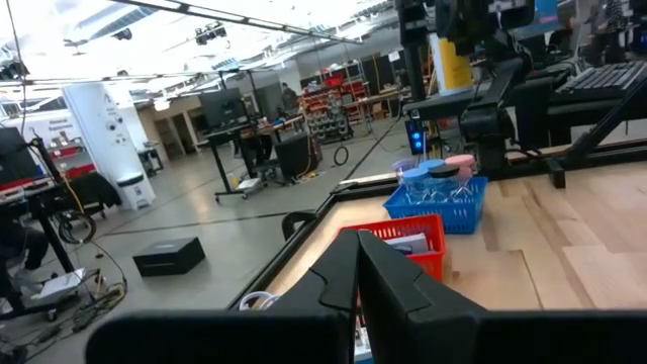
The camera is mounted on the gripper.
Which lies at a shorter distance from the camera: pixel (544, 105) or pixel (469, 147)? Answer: Pixel (469, 147)
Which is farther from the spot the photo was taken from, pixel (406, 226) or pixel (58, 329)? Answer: Pixel (58, 329)
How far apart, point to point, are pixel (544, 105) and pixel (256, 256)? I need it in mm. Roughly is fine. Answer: 1940 mm
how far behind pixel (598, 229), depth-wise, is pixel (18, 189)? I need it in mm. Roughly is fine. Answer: 2040 mm
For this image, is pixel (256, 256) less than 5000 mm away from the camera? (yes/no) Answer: Yes
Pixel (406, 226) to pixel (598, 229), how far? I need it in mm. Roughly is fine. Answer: 236 mm
